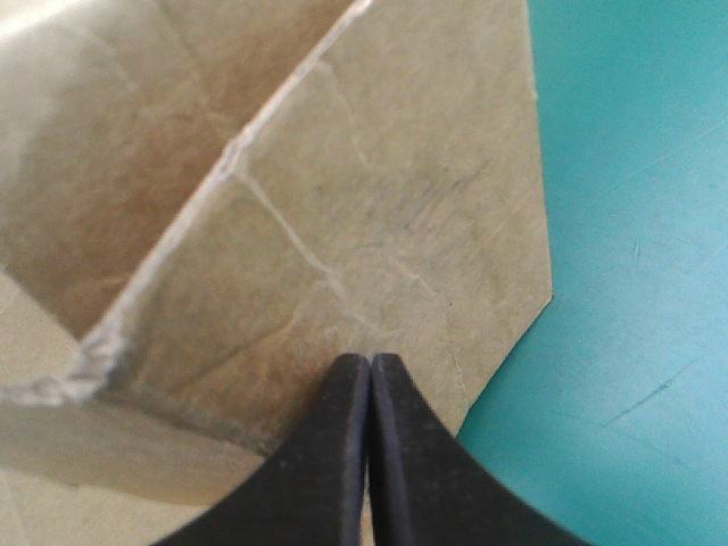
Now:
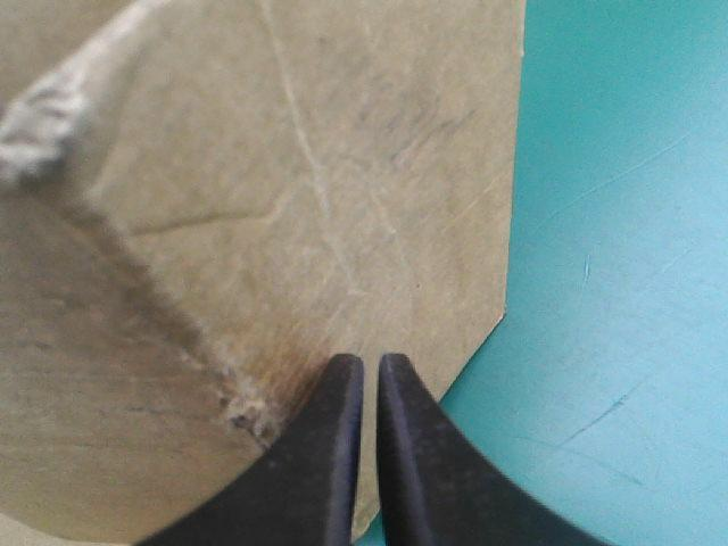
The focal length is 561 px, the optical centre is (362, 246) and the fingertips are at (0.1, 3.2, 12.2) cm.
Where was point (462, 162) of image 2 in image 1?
[482, 200]
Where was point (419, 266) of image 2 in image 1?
[449, 290]
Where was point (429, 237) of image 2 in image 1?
[457, 265]
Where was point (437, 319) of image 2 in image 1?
[476, 322]
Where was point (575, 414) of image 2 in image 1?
[620, 395]
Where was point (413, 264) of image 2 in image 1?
[443, 291]
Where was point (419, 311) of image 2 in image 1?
[454, 323]
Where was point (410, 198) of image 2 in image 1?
[430, 247]
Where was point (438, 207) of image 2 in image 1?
[462, 241]
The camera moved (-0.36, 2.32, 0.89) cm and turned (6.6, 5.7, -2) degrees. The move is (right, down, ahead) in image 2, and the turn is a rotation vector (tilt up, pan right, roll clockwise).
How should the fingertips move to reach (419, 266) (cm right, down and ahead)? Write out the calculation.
In image 1: (449, 290)
Lens distortion: small
Corrected for the turn = (449, 290) rotated by (-6.6, -5.7, 2) degrees = (391, 357)
Shift in y = 357 - 266 = 91 px
Pixels from centre = 357 - 246 = 111 px
Depth = (focal length * move down - pixels from centre * move ahead) / shift = (561 * 2.32 - 111 * 0.89) / 91 = (1301.52 - 98.79) / 91 = 1202.73 / 91 = 13.2 cm
Right of the camera = (x - centre x) * depth / focal length = (419 - 362) * 13.2 / 561 = 1.3 cm
Down from the camera = (y - centre y) * depth / focal length = (266 - 246) * 13.2 / 561 = 0.5 cm
From the fingertips = (right, down, depth) - fingertips = (1.3, 0.5, 13.2) - (0.1, 3.2, 12.2) = (1.2, -2.7, 1.0) cm
Between the fingers? no
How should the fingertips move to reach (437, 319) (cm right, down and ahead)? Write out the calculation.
In image 1: (476, 322)
Lens distortion: small
Corrected for the turn = (476, 322) rotated by (-6.6, -5.7, 2) degrees = (417, 391)
Shift in y = 391 - 319 = 72 px
Pixels from centre = 391 - 246 = 145 px
Depth = (focal length * move down - pixels from centre * move ahead) / shift = (561 * 2.32 - 145 * 0.89) / 72 = (1301.52 - 129.05) / 72 = 1172.47 / 72 = 16.3 cm
Right of the camera = (x - centre x) * depth / focal length = (437 - 362) * 16.3 / 561 = 2.2 cm
Down from the camera = (y - centre y) * depth / focal length = (319 - 246) * 16.3 / 561 = 2.1 cm
From the fingertips = (right, down, depth) - fingertips = (2.2, 2.1, 16.3) - (0.1, 3.2, 12.2) = (2.1, -1.1, 4.1) cm
Between the fingers? no
